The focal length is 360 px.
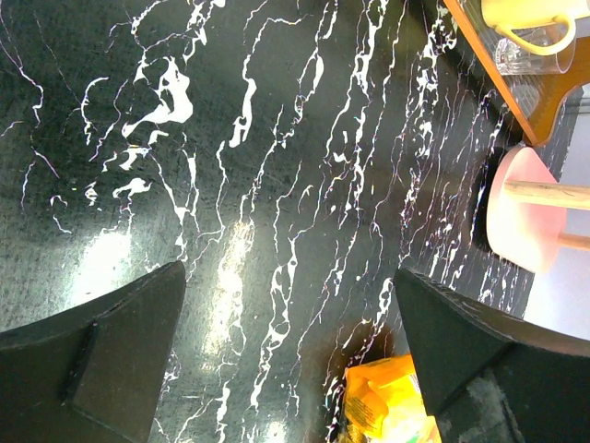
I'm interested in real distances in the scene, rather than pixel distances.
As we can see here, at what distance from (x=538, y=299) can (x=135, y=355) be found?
37.79 inches

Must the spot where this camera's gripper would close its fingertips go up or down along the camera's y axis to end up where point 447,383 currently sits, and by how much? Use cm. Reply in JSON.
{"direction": "down", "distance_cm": 2.7}

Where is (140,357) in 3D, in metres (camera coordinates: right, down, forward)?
(-0.045, 0.039, 0.104)

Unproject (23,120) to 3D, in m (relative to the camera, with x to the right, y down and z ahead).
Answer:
(-0.141, -0.054, 0.184)

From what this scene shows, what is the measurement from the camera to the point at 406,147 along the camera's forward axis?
402 millimetres

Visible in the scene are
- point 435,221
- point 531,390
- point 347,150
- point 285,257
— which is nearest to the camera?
point 531,390

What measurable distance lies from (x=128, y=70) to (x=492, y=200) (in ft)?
1.692

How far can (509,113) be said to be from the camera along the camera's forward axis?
1.852 ft

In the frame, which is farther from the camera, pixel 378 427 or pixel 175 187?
pixel 378 427

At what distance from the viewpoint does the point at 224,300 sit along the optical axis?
28.3cm

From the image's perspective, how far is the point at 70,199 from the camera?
0.668 ft

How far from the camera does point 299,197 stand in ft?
1.029

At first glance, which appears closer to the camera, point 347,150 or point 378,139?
point 347,150

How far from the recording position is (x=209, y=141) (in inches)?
9.91

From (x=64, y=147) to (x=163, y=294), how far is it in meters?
0.131

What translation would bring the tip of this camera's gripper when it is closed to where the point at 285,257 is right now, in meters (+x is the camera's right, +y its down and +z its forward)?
(-0.008, 0.010, 0.166)

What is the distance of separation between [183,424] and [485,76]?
54.7 cm

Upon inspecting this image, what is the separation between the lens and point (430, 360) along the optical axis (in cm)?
11.5

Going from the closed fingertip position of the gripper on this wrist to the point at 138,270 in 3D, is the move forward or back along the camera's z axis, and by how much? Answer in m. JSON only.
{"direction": "forward", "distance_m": 0.086}

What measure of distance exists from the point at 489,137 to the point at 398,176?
9.15 inches

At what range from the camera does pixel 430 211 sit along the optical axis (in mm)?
460

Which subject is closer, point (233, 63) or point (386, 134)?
point (233, 63)

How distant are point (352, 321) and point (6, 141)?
334 mm

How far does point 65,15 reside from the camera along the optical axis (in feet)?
0.616

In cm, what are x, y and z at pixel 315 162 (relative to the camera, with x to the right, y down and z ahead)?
(1.7, -5.5, 32.0)

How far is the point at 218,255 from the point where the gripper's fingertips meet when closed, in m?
0.135

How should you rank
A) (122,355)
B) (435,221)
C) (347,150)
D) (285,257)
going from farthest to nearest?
(435,221), (347,150), (285,257), (122,355)
